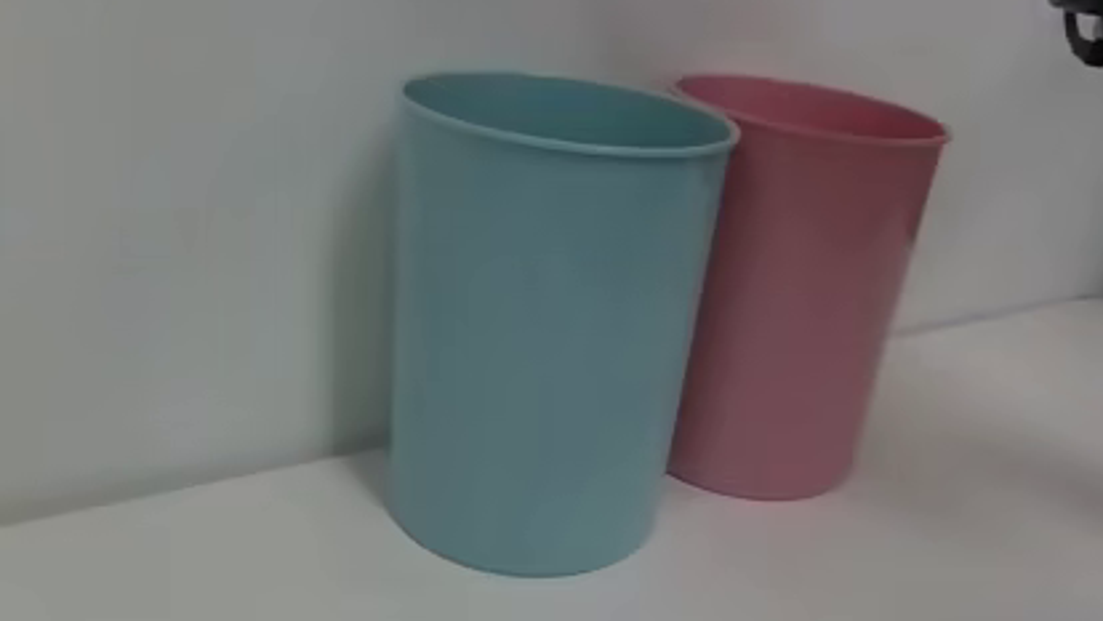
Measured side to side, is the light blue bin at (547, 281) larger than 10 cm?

Yes

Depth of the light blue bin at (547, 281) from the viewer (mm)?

438 mm

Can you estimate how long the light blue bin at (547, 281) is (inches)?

10.2 in

